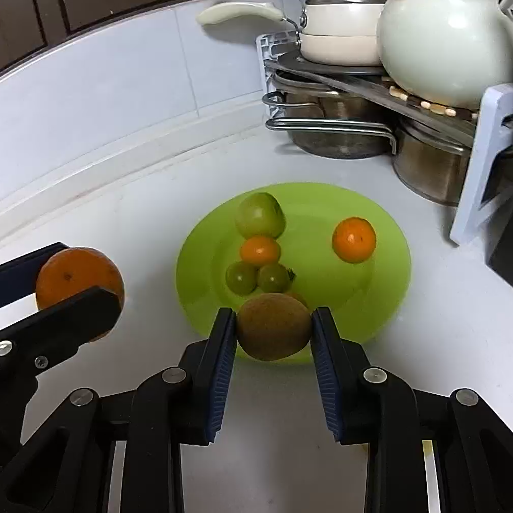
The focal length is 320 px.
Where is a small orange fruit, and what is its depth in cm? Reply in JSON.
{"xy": [352, 240], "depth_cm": 27.1}
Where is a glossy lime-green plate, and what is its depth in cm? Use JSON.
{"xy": [363, 296], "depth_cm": 25.5}
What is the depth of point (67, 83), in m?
0.365
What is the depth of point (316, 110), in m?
0.393
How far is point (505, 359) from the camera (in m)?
0.194
